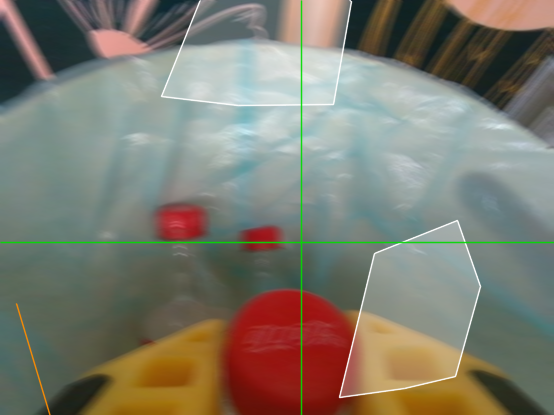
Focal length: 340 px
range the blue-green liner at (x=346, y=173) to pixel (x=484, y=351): 12.1 cm
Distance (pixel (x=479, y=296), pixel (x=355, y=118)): 11.4 cm
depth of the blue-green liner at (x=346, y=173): 20.6 cm
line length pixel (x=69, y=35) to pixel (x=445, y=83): 24.2 cm
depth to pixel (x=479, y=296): 17.5 cm
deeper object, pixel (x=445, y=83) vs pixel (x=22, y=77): Pixel (x=22, y=77)
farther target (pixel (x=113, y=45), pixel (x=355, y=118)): Pixel (x=113, y=45)
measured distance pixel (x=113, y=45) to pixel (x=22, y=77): 7.5 cm
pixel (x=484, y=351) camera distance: 17.8 cm
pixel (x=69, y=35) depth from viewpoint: 23.3 cm
